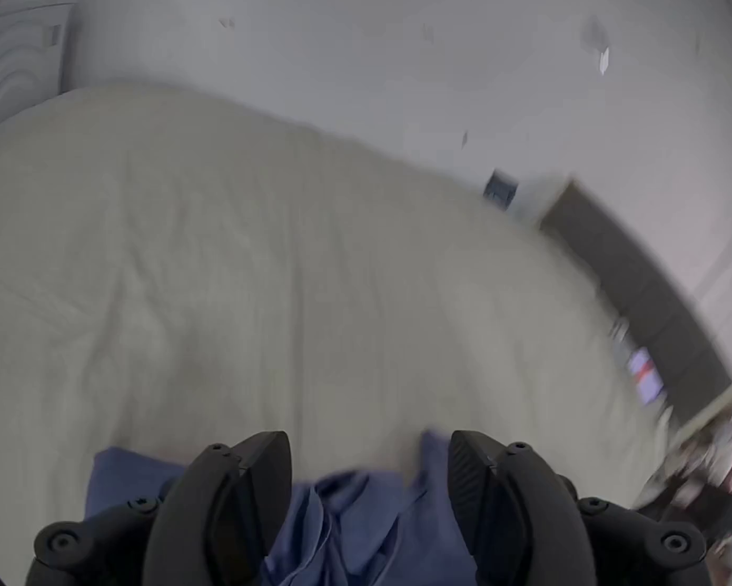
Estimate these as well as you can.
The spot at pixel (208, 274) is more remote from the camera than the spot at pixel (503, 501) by 225 millimetres.
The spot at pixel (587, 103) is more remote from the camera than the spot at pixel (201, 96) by 228 millimetres.
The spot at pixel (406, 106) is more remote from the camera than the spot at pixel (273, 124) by 210 millimetres.
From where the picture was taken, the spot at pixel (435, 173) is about 1104 millimetres away.
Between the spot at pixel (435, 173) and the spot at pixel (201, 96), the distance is 898 millimetres.
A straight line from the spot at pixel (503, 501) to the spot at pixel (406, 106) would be 1179 millimetres long.
